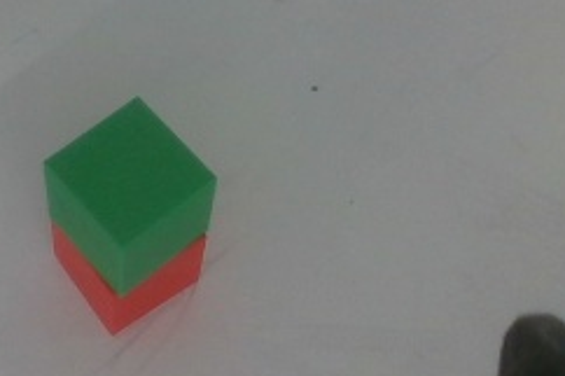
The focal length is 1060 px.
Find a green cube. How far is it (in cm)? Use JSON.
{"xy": [131, 188], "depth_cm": 41.4}
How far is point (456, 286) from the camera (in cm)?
50.9
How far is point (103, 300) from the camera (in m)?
0.472
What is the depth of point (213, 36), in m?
0.599
